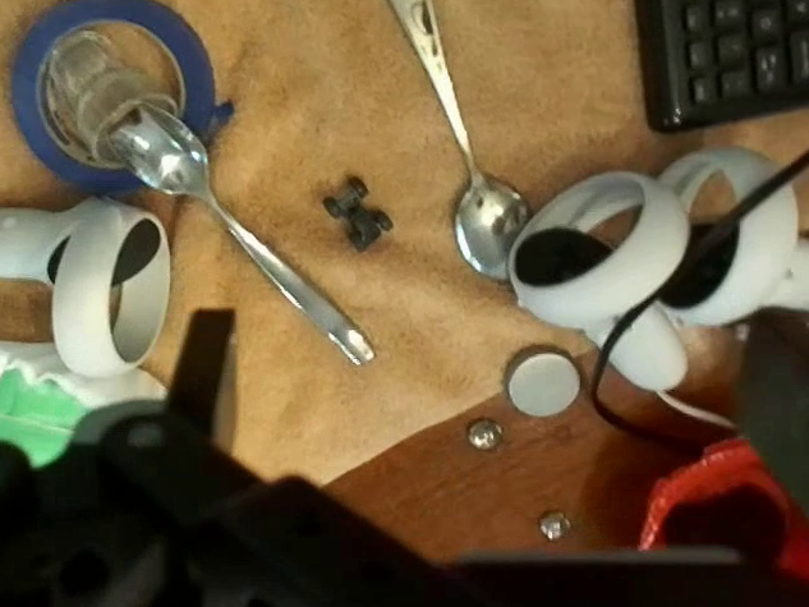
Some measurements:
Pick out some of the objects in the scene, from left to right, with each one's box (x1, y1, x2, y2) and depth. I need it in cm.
1. clear glass: [46, 28, 179, 166]; 49.7 cm
2. metal spoon: [110, 104, 374, 365]; 48.7 cm
3. small black plastic part: [322, 176, 392, 252]; 52.9 cm
4. round white lid: [506, 349, 582, 417]; 55.5 cm

